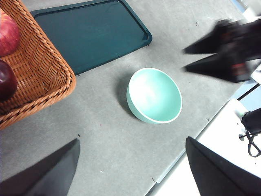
Would you say the dark tray at column 90, row 34 is less than 16 cm from the gripper's fingertips?
A. No
B. Yes
Answer:
A
Do we move right or left to line up with the bowl at column 155, row 96?
A. left
B. right
Answer:
B
Find the distance between the bowl at column 155, row 96 and the camera.
A. 13 cm
B. 43 cm
C. 24 cm
D. 7 cm
Answer:
B
What forward advance puts the fingertips level with the basket at column 41, row 81?
A. 21 cm
B. 11 cm
Answer:
A
Compute the lateral displacement of the basket at column 41, row 81 from the center of the fingertips.
A. right by 16 cm
B. left by 16 cm
Answer:
B
